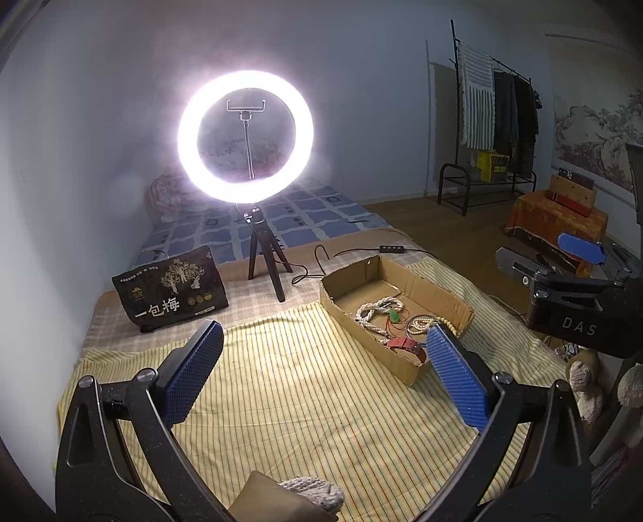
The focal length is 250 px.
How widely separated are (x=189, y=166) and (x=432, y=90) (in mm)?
2279

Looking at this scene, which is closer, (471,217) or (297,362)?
(297,362)

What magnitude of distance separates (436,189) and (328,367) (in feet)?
7.653

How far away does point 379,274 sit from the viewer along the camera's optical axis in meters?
0.561

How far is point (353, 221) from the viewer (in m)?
0.934

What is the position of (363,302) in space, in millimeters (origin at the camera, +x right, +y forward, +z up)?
(85, 497, -100)

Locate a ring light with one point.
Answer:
[245, 137]

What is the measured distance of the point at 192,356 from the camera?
0.079 meters

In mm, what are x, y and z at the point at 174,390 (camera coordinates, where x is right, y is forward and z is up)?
(-49, 62, -46)

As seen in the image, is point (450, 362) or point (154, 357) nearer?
point (450, 362)

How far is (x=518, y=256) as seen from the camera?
0.411ft

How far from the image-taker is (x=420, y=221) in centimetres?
172.3

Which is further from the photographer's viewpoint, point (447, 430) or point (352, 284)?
point (352, 284)

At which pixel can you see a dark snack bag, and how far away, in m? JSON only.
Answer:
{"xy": [173, 291], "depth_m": 0.448}

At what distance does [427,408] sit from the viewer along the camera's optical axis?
0.286 meters

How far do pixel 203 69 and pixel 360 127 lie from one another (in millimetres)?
1245

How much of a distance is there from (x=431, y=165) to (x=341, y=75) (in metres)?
1.186

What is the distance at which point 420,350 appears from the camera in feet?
1.050

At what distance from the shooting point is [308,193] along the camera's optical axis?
133.9cm
